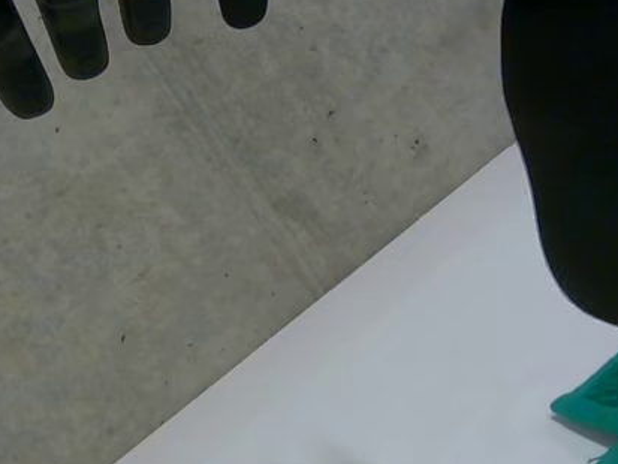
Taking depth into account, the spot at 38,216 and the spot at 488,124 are 56.1 centimeters apart.
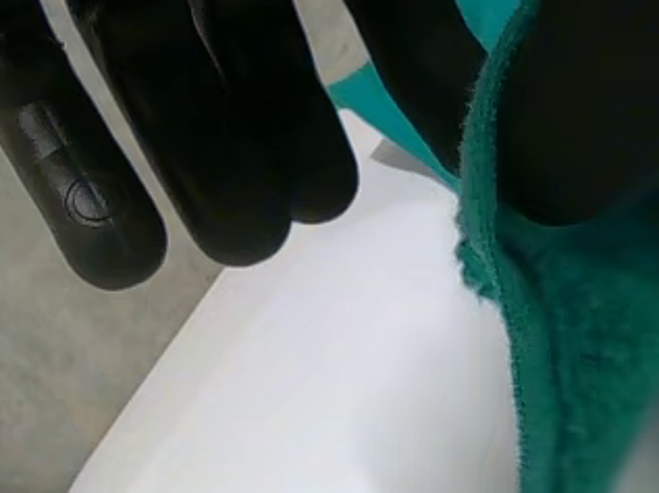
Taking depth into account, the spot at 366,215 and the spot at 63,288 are 30.4 centimeters apart.
